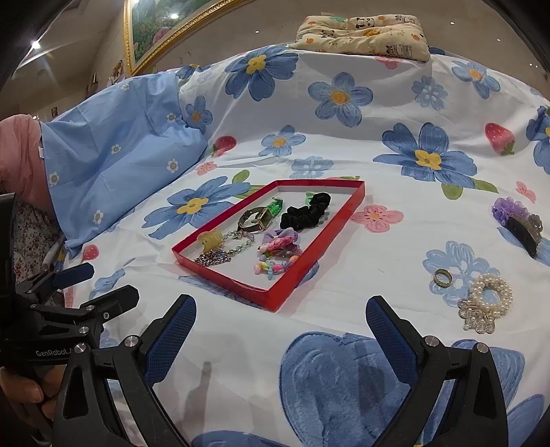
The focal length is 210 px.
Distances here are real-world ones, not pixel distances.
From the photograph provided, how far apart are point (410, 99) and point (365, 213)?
0.423 meters

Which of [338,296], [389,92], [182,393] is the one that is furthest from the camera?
[389,92]

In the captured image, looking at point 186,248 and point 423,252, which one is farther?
point 186,248

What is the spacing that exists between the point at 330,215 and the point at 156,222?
397 mm

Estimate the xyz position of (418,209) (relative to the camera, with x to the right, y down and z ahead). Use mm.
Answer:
(224, -43, 285)

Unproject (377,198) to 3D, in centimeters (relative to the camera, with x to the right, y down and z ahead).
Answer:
(17.4, -6.8, 34.5)

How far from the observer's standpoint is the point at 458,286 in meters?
0.161

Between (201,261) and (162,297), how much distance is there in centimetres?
12.3

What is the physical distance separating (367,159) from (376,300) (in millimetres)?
467

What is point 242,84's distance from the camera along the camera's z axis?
22.47 inches

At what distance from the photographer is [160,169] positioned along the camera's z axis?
61.6cm

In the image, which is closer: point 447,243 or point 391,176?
point 447,243

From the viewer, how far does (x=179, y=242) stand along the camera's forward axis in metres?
0.321

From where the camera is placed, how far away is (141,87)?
2.081ft

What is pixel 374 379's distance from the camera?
0.330 feet

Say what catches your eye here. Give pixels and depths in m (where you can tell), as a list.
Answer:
- blue-flower sheet [343, 165]: 0.467 m
- ring [442, 277]
- pearl bracelet [490, 294]
- shallow red tray [319, 237]: 0.241 m
- purple flower clip [515, 220]
- black scrunchie [306, 210]: 0.334 m

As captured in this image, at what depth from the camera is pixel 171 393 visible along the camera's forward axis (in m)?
0.112

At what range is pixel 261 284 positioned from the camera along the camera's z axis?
0.235 meters
